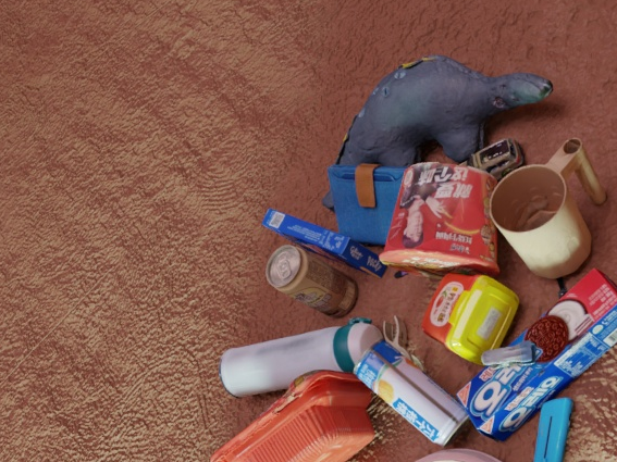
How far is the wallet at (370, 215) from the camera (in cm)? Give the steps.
Endpoints: (366, 165), (366, 245)
Actual size ≈ 10.0 cm
Apparent size = 245 - 165 = 80 px
Focal length ≈ 1000 px
Depth = focal length * actual size / apparent size = 1000 * 10.0 / 80 = 125.0 cm
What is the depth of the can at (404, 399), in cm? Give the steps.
Endpoints: (364, 354), (457, 431)
Actual size ≈ 13.5 cm
Apparent size = sqrt((457 - 364)^2 + (431 - 354)^2) = 121 px
Depth = focal length * actual size / apparent size = 1000 * 13.5 / 121 = 111.6 cm
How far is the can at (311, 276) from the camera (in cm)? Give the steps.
Endpoints: (268, 258), (356, 302)
Actual size ≈ 12.2 cm
Apparent size = sqrt((356 - 268)^2 + (302 - 258)^2) = 98 px
Depth = focal length * actual size / apparent size = 1000 * 12.2 / 98 = 124.5 cm
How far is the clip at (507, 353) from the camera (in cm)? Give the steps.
Endpoints: (482, 364), (540, 349)
Actual size ≈ 6.2 cm
Apparent size = sqrt((540 - 482)^2 + (364 - 349)^2) = 60 px
Depth = focal length * actual size / apparent size = 1000 * 6.2 / 60 = 103.3 cm
